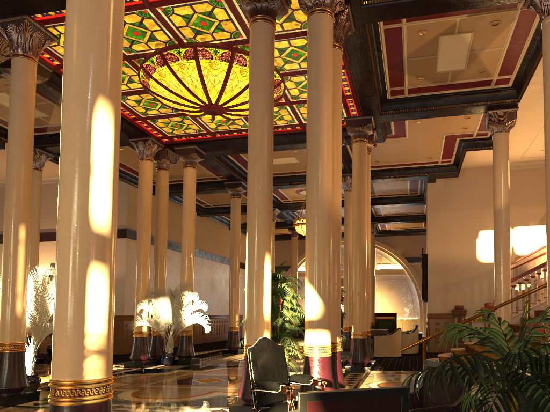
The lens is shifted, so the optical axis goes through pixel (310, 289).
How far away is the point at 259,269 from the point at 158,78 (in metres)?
5.29

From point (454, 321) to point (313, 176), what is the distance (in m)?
11.2

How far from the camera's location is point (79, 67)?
9.54 ft

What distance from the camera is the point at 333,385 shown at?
6030 mm

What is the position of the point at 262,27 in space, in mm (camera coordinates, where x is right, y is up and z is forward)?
(-718, 3576, 6379)

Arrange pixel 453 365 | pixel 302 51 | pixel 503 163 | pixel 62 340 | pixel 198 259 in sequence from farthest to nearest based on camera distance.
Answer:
pixel 198 259
pixel 503 163
pixel 302 51
pixel 62 340
pixel 453 365

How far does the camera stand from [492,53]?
8.76 meters

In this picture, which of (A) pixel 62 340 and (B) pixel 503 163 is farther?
(B) pixel 503 163

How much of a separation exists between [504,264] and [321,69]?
6.36 m

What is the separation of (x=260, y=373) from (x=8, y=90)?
32.1 ft

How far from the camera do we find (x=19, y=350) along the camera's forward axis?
708 cm

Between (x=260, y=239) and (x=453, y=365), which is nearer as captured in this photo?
(x=453, y=365)

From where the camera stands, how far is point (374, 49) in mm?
8422

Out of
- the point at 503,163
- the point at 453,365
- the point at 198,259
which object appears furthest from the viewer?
the point at 198,259

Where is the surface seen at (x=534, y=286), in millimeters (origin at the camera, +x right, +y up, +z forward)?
(5862, 76, 12281)

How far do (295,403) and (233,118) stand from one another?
8.07m

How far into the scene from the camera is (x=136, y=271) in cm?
1195

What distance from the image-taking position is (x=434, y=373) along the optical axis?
7.75 ft

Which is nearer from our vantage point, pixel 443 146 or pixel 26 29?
pixel 26 29

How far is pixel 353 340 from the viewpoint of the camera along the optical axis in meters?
10.7

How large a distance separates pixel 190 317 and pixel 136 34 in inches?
254

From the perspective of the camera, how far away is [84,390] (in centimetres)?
282

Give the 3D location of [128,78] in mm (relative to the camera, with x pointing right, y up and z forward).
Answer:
(-3823, 4328, 9564)
